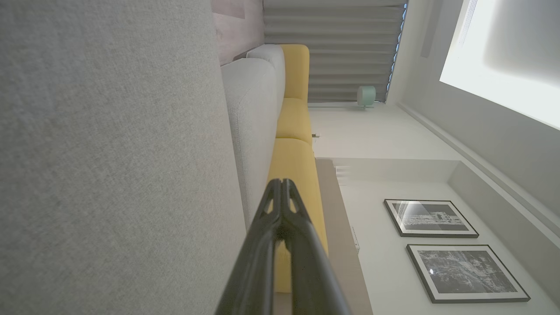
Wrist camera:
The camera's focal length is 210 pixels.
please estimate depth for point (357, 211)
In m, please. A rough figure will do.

It's 1.88 m away.

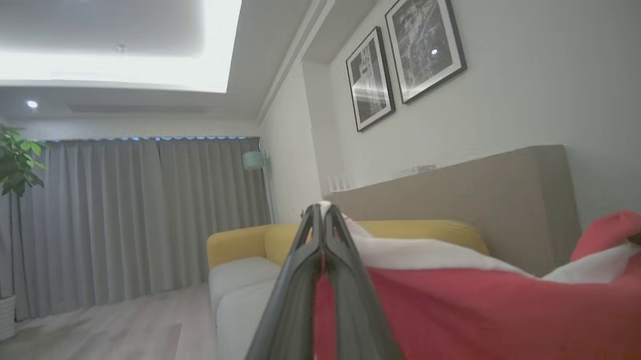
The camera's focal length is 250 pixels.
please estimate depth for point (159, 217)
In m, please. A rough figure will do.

It's 3.22 m away.

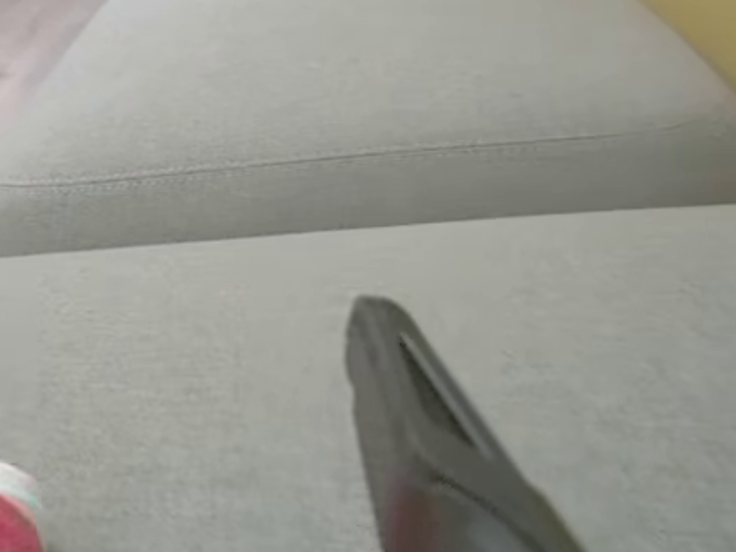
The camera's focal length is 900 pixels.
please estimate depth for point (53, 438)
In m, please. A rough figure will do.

It's 0.29 m away.

